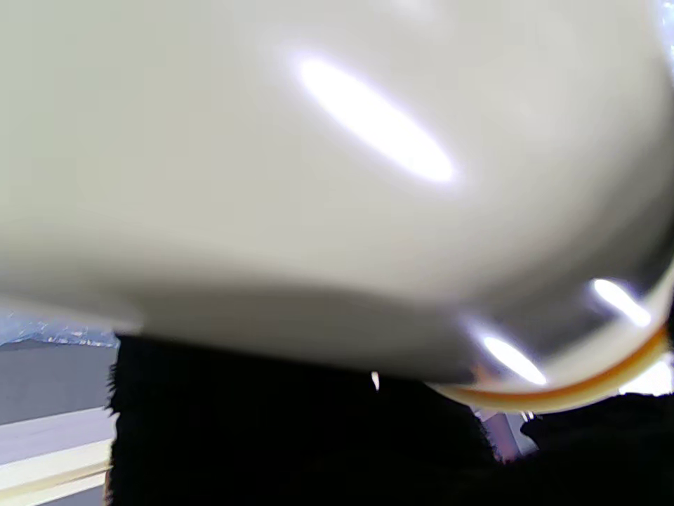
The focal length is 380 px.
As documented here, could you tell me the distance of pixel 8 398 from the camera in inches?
13.59

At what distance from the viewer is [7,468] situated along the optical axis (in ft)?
1.05

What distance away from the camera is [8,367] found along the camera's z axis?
35.7 centimetres

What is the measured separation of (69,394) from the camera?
14.82 inches

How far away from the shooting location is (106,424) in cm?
38.4

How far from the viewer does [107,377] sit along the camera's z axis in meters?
0.41

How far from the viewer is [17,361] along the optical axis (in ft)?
1.19

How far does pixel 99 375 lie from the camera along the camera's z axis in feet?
1.32
